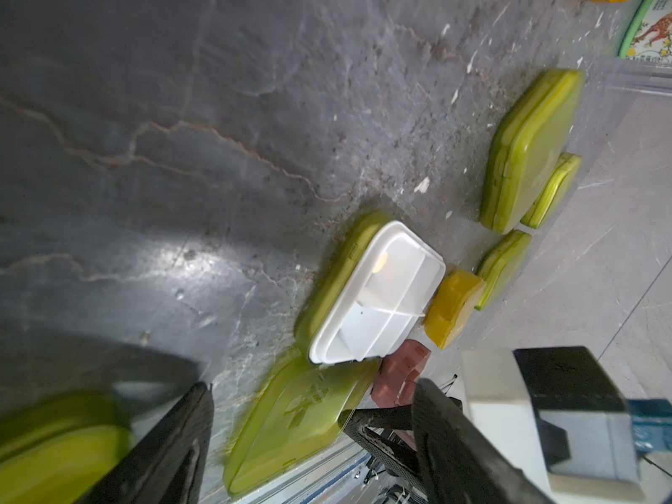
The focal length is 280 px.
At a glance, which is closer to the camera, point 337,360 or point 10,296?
point 10,296

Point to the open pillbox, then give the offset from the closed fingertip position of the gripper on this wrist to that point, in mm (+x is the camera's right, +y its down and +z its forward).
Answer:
(381, 297), offset (28, -28, 31)

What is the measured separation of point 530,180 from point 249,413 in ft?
0.687

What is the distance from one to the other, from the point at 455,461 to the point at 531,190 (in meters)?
0.191

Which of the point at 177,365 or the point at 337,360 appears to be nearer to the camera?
the point at 177,365

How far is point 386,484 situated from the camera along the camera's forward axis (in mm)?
602

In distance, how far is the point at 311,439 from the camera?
17.8 centimetres

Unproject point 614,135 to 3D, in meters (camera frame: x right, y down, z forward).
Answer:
(0.595, -0.236, 0.653)

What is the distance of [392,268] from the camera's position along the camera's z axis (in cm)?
12.6

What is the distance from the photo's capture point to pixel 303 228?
9.6 centimetres

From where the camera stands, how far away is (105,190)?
0.051 metres

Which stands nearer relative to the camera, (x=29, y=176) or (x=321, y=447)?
(x=29, y=176)

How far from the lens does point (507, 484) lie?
6.4cm

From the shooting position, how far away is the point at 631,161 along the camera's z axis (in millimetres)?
635

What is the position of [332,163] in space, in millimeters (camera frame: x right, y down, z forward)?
(-2, -27, 91)

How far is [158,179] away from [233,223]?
22mm

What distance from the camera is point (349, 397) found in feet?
0.645

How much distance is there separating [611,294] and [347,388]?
685 millimetres

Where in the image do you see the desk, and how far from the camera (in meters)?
[83, 174], 0.047 meters

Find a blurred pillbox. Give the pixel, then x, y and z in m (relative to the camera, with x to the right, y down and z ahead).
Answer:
(18, 445), at (-0.066, 0.038, 0.054)
